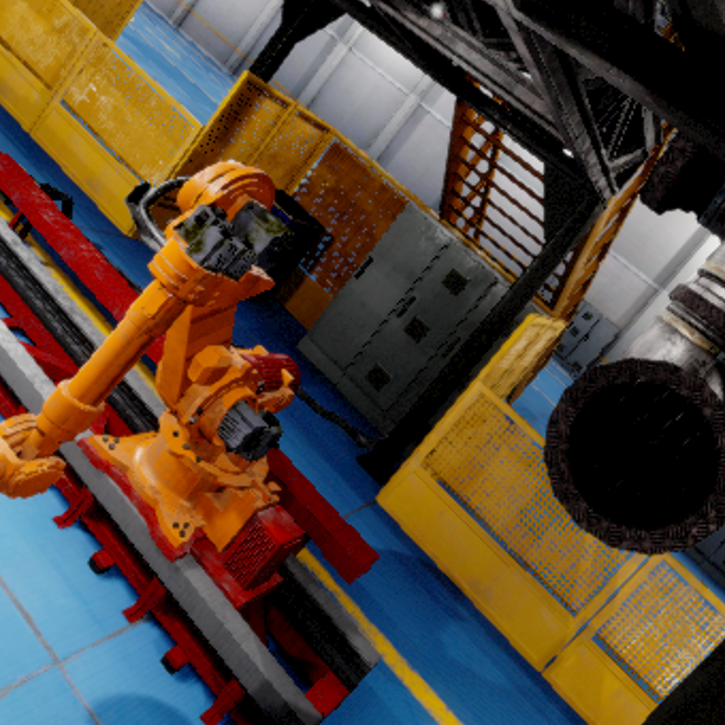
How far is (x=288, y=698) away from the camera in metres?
3.48

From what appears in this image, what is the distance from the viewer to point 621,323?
885 inches

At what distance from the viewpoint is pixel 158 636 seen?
3.83 metres

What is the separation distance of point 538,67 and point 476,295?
14.6ft

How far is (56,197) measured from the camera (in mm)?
6077

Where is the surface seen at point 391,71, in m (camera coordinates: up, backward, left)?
(11.58, -25.90, -1.20)

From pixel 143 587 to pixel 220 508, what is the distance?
1.80 ft

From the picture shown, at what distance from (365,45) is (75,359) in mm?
25111

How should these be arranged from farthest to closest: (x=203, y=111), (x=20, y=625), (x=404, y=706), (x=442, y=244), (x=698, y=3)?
(x=203, y=111)
(x=442, y=244)
(x=404, y=706)
(x=20, y=625)
(x=698, y=3)

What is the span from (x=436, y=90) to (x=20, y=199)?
73.6 feet

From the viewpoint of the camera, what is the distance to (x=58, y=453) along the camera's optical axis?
4.20 m

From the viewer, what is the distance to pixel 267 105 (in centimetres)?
771

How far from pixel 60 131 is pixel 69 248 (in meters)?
3.74

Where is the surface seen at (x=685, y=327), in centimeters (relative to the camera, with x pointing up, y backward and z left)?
(13, -233, -116)

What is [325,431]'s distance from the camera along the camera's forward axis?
6997 millimetres

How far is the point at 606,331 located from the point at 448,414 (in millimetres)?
17573

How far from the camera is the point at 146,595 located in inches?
151

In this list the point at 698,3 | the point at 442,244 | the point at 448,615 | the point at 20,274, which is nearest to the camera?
the point at 698,3

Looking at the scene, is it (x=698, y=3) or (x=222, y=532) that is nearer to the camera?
(x=698, y=3)

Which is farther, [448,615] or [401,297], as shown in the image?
[401,297]

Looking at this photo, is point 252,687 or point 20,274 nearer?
point 252,687

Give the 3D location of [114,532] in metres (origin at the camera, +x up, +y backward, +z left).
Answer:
(-0.89, -4.03, 1.32)

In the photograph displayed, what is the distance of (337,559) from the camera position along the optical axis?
14.2 feet
